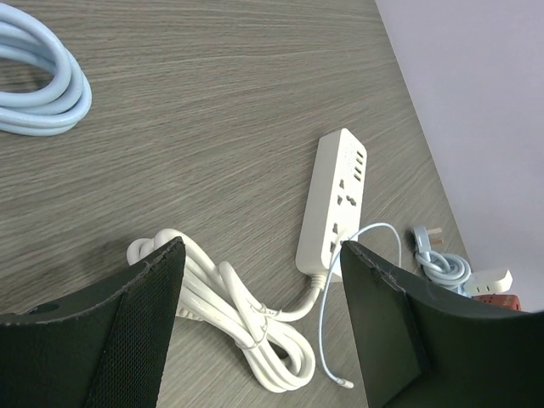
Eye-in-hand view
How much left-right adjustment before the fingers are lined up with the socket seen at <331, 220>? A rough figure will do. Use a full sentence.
In the left-right direction, the socket seen at <331, 220> is displaced from the claw by 6cm to the right.

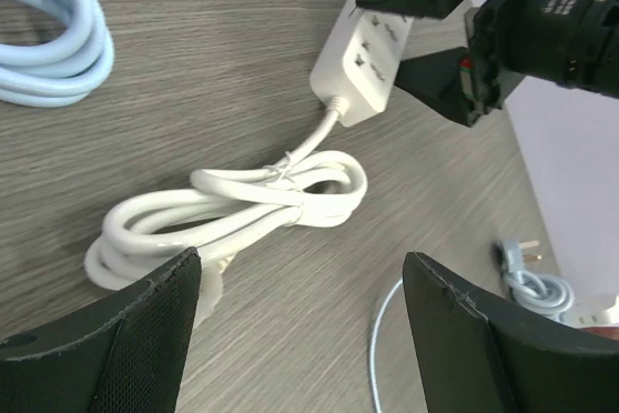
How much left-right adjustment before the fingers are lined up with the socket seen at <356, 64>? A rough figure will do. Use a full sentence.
In the left-right direction, the socket seen at <356, 64> is displaced from the claw by 3cm to the right.

